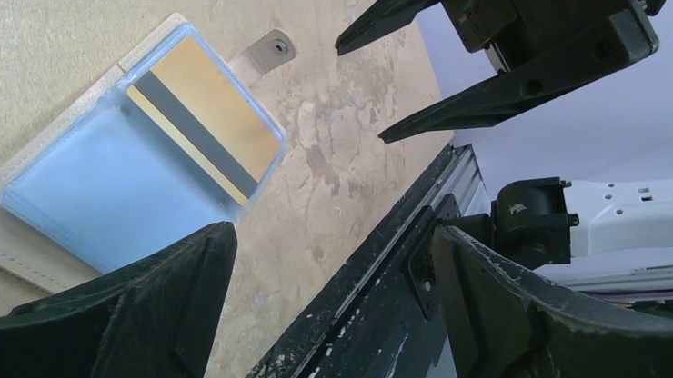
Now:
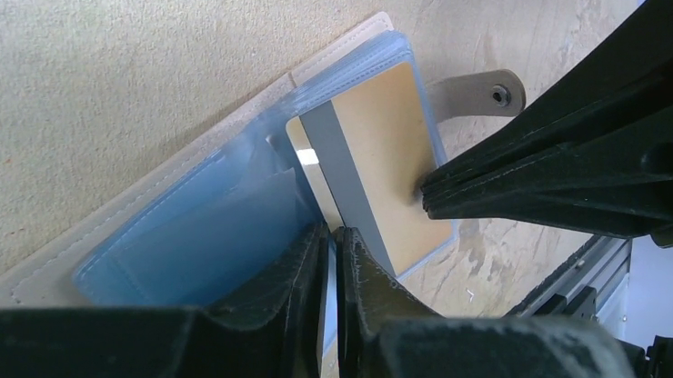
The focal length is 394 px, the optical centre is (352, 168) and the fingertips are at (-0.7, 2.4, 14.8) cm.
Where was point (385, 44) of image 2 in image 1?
[182, 30]
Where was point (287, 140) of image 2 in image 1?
[133, 103]
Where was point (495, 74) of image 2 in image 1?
[271, 33]
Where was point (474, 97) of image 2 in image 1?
[267, 54]
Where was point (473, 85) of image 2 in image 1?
[262, 47]
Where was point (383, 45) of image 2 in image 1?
[181, 31]
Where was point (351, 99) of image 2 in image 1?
[169, 69]
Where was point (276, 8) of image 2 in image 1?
[90, 21]
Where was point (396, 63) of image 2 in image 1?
[185, 38]
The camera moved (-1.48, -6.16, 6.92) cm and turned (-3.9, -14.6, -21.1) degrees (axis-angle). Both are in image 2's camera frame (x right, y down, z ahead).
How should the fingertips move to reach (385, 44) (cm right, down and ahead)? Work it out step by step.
In image 1: (182, 30)
Lens distortion: small
Without the rotation = (182, 30) rotated by (3.9, 14.6, 21.1) degrees = (349, -25)
Parallax in y = -25 - 44 = -69 px
Pixels from centre = -25 - 168 = -193 px
Depth = (focal length * move down - pixels from centre * move ahead) / parallax = (394 * (-6.16) - (-193) * 6.92) / (-69) = (-2427.04 - (-1335.56)) / (-69) = -1091.48 / (-69) = 15.8 cm
Right of the camera = (x - centre x) * depth / focal length = (385 - 352) * 15.8 / 394 = 1.3 cm
Down from the camera = (y - centre y) * depth / focal length = (44 - 168) * 15.8 / 394 = -5.0 cm
From the fingertips = (right, down, depth) - fingertips = (1.3, -5.0, 15.8) - (-0.7, 2.4, 14.8) = (2.0, -7.4, 1.0) cm
Is that point where the fingertips would close? no
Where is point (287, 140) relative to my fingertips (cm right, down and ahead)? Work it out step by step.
In image 1: (133, 103)
Lens distortion: small
Without the rotation = (133, 103) rotated by (3.9, 14.6, 21.1) degrees = (284, 31)
Parallax in y = 31 - 140 = -109 px
Pixels from centre = 31 - 168 = -137 px
Depth = (focal length * move down - pixels from centre * move ahead) / parallax = (394 * (-6.16) - (-137) * 6.92) / (-109) = (-2427.04 - (-948.04)) / (-109) = -1479 / (-109) = 13.6 cm
Right of the camera = (x - centre x) * depth / focal length = (287 - 352) * 13.6 / 394 = -2.2 cm
Down from the camera = (y - centre y) * depth / focal length = (140 - 168) * 13.6 / 394 = -1.0 cm
From the fingertips = (right, down, depth) - fingertips = (-2.2, -1.0, 13.6) - (-0.7, 2.4, 14.8) = (-1.5, -3.4, -1.2) cm
Is that point where the fingertips would close? no
